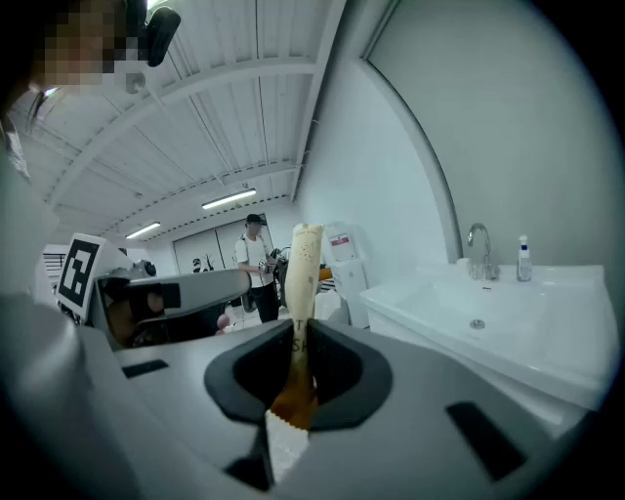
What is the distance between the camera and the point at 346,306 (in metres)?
1.51

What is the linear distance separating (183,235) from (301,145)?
12.606 feet

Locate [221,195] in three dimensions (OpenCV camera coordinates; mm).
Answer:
(-2067, -1199, 3010)

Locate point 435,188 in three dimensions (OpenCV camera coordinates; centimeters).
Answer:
(71.3, -33.7, 66.8)

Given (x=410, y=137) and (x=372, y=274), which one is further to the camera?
(x=372, y=274)

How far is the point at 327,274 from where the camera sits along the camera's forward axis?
2267 mm

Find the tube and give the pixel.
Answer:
(304,265)

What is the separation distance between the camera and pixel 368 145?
3.329ft

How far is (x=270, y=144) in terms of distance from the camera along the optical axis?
2046mm

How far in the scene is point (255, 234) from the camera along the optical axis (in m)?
1.54

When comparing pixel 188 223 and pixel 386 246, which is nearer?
pixel 386 246

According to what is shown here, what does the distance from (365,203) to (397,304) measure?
39.45 inches

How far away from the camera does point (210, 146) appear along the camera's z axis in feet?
5.34

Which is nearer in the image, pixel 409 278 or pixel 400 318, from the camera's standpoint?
pixel 400 318

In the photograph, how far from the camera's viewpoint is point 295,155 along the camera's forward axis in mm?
2550

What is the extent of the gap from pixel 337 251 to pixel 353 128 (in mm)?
1254

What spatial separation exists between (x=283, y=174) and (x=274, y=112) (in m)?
1.60

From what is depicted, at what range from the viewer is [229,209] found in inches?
142.88
